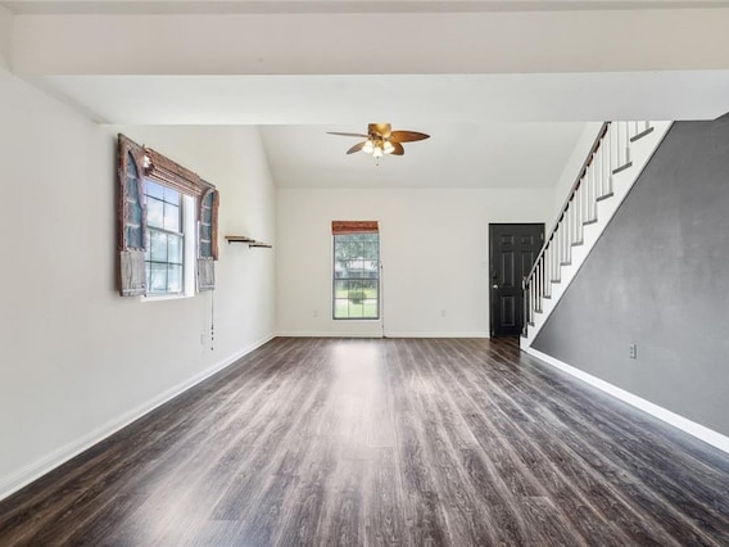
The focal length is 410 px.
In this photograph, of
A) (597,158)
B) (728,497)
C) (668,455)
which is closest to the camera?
(728,497)

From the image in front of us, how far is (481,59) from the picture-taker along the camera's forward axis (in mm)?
2117

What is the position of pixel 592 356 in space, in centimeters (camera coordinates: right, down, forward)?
(231, 84, 409)

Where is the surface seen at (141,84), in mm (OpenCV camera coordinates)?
(-1207, -1029, 2252)

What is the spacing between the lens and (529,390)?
3.91 meters

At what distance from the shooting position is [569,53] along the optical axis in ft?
6.87

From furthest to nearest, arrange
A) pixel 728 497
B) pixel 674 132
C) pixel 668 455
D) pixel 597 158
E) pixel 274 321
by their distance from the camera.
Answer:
pixel 274 321 → pixel 597 158 → pixel 674 132 → pixel 668 455 → pixel 728 497

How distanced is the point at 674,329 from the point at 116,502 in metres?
3.69

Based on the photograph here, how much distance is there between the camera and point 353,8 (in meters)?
2.12

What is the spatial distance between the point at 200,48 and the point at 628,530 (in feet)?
10.0

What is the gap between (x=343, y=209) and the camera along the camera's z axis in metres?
7.70

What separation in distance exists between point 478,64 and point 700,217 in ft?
6.45

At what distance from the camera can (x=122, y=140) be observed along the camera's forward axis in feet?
9.68

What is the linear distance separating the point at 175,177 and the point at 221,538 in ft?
9.80

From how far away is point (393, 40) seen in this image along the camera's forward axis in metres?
2.14

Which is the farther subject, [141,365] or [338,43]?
[141,365]

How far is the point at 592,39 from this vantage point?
2.09 meters

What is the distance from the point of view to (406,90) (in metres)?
2.32

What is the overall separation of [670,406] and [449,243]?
16.1ft

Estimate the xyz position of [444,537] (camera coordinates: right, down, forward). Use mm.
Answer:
(335, 1099, 1700)

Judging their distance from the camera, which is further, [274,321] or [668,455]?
[274,321]

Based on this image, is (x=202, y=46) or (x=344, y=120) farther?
(x=344, y=120)

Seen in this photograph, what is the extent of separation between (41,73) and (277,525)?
8.26 feet
